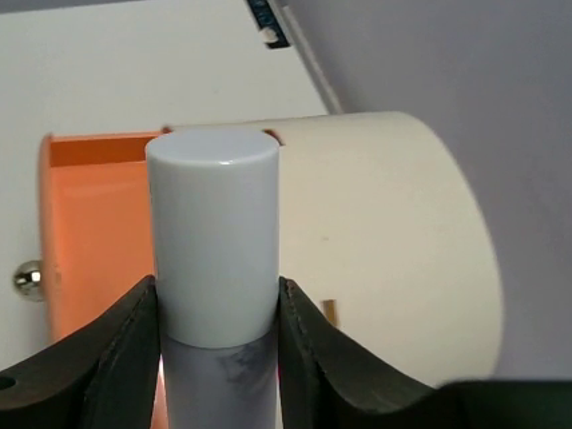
Question: What is the depth value of the point at (56, 219)? Roughly is fine.
Answer: About 13 inches from the camera.

Question: How far back from the point at (245, 167) is the point at (189, 72) along the optical axis? Roughly is fine.
Answer: Just about 21 inches.

Question: Are the camera and the point at (520, 286) separated by more than 10 inches? Reply YES or NO.
Answer: YES.

Question: what depth is the point at (210, 314) at
Roughly is fine.
Answer: Estimated at 5 inches.

